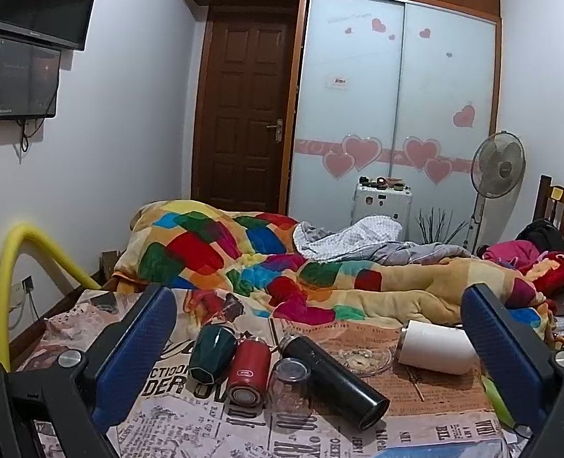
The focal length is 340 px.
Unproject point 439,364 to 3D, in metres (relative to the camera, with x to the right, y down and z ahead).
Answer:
(0.261, 0.241, 0.508)

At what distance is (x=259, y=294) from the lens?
99.8 centimetres

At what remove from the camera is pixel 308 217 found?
2.465m

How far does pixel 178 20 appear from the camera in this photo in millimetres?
2285

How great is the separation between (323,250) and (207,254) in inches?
18.17

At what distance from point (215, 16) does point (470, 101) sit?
91.96 inches

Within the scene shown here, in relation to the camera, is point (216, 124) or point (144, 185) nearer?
point (144, 185)

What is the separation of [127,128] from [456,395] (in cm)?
214.6

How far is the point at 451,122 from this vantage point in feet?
7.064

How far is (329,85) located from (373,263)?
1.584 meters

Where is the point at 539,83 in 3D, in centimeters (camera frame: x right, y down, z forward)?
(156.7, -85.4, 149.6)

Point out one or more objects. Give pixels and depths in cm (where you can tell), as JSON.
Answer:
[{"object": "fan", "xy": [501, 164], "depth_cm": 169.7}, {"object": "clear glass", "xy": [288, 383]}, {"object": "black flask", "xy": [334, 381], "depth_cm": 46.3}, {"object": "glass dish", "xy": [365, 362]}, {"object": "dark green cup", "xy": [211, 354], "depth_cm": 51.1}, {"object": "small table", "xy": [296, 447], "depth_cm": 40.0}]

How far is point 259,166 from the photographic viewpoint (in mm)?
3002

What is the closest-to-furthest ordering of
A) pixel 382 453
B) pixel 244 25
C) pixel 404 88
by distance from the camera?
pixel 382 453, pixel 404 88, pixel 244 25

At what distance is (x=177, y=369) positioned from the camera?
54.3 cm

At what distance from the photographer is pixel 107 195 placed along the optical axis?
6.001 feet

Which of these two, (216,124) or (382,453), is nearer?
(382,453)

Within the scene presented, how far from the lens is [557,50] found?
4.144 ft
